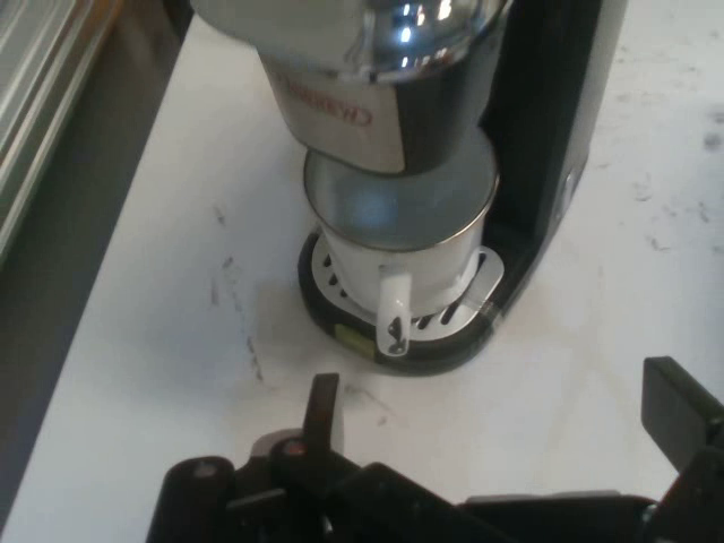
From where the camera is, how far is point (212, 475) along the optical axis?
0.390 ft

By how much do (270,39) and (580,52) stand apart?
129 mm

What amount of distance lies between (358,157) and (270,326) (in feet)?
0.565

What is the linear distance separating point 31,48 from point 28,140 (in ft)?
0.253

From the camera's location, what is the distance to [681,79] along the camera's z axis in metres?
0.444

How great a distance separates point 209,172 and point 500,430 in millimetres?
238

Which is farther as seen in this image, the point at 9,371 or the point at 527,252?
the point at 9,371

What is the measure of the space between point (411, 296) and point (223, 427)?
0.402ft

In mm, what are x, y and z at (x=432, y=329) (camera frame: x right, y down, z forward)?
(35, 30, 348)

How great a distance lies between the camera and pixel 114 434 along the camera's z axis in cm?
35.8

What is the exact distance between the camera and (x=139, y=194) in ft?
1.417

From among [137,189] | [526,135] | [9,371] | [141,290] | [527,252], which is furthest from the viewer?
[9,371]

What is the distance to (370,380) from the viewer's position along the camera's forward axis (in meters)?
0.361

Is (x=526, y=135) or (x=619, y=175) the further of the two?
(x=619, y=175)

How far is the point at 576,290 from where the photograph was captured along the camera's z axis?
1.241 ft

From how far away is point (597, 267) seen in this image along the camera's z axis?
15.12 inches

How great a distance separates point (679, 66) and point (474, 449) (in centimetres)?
28.9

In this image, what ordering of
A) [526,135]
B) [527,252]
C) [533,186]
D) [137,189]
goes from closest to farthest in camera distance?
[526,135], [533,186], [527,252], [137,189]

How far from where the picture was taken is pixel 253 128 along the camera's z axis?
451 mm

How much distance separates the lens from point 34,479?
1.146 ft

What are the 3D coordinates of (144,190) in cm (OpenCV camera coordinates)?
(-13.8, -5.1, 43.3)

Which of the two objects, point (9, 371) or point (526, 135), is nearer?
point (526, 135)

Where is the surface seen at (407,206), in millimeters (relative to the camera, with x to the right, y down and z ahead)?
(19, -28, 294)
